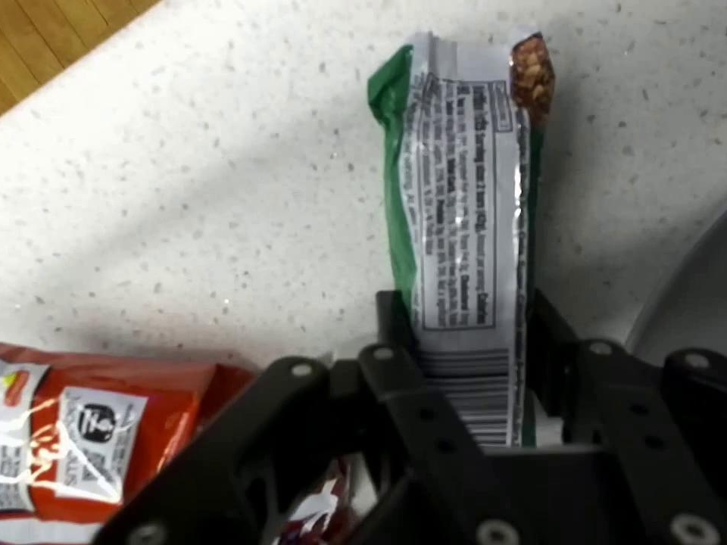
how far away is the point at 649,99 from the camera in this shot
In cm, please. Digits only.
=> 16.5
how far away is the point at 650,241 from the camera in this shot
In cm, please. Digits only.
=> 18.0
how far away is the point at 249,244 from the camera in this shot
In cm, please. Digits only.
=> 18.7
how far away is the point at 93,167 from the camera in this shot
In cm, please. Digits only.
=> 18.1
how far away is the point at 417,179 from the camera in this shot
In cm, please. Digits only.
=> 14.1
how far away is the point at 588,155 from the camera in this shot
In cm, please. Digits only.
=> 17.1
